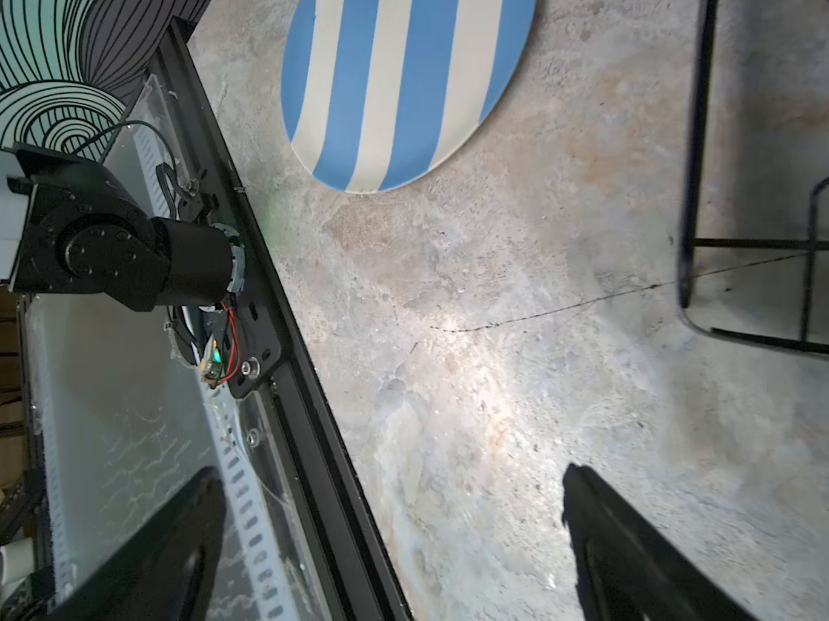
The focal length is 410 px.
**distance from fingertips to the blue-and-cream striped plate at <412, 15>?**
roughly 0.268 meters

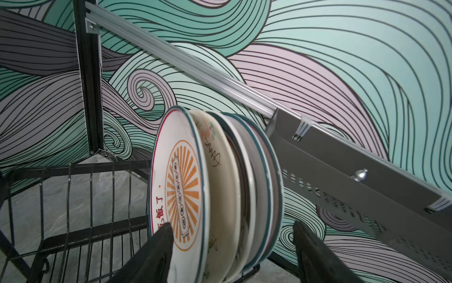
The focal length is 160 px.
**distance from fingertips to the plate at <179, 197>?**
roughly 0.104 meters

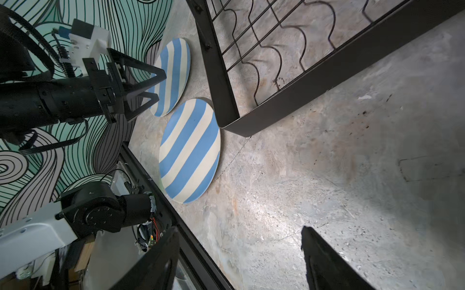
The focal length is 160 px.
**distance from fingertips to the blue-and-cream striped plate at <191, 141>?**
roughly 0.270 meters

